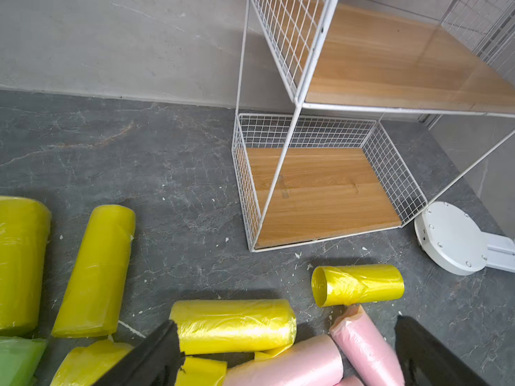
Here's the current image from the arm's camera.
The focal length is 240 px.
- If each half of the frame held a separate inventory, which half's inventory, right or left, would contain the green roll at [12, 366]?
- left
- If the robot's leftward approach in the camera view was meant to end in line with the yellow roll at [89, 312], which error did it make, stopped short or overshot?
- stopped short
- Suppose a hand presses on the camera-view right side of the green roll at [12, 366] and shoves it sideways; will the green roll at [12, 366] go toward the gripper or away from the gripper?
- away from the gripper
